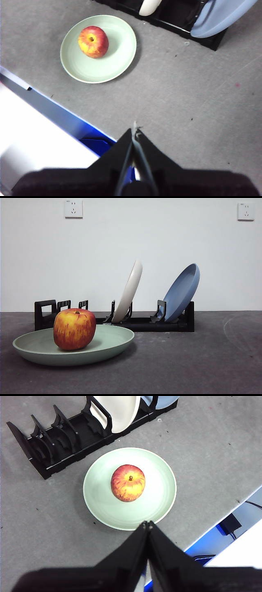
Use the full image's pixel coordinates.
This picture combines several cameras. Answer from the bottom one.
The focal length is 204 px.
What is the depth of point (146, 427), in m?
0.550
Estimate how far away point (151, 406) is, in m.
0.543
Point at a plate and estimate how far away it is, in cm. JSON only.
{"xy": [157, 490], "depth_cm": 45.8}
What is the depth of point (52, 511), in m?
0.432
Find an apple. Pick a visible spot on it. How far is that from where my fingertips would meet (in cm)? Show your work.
Where the fingertips would meet: pixel (147, 527), depth ~ 13.3 cm
Apple: pixel (128, 482), depth ~ 39.5 cm
Forward = object depth - fingertip depth = 39.5 - 13.3 = 26.2 cm
Right of the fingertips ~ -3.6 cm
Down from the fingertips ~ -3.4 cm
Total distance = sqrt(forward**2 + right**2 + down**2) = sqrt(26.2**2 + (-3.6)**2 + (-3.4)**2) = 26.7 cm
